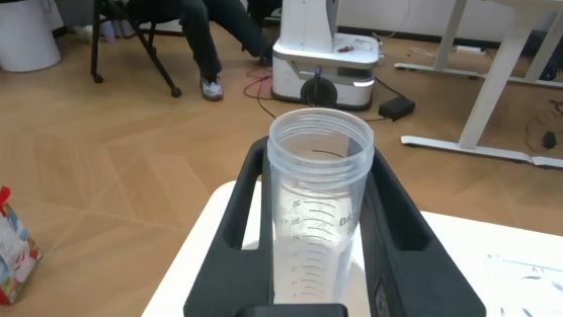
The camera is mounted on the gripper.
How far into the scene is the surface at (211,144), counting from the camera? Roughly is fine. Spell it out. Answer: one hundred fifty-six centimetres
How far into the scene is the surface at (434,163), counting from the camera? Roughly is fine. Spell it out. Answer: one hundred forty-eight centimetres
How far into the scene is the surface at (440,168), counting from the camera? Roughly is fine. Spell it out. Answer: one hundred forty-six centimetres
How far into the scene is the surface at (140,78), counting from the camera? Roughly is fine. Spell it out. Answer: two hundred nine centimetres
